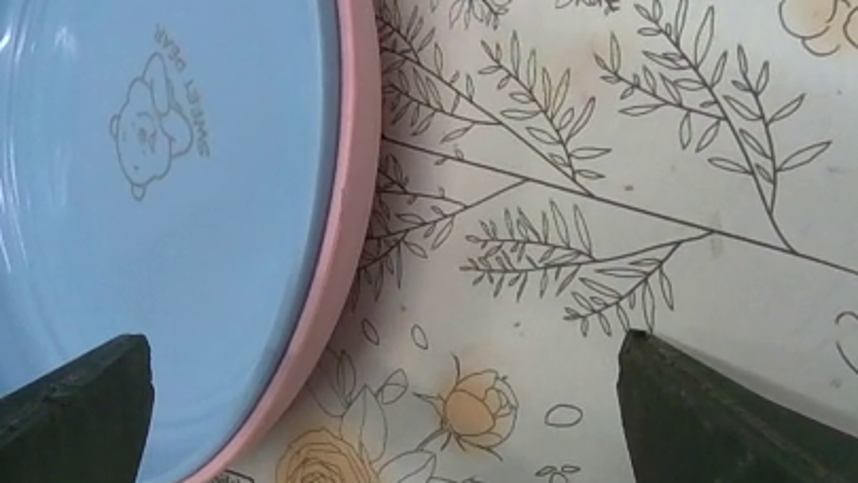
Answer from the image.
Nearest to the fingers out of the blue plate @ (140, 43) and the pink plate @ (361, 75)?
pink plate

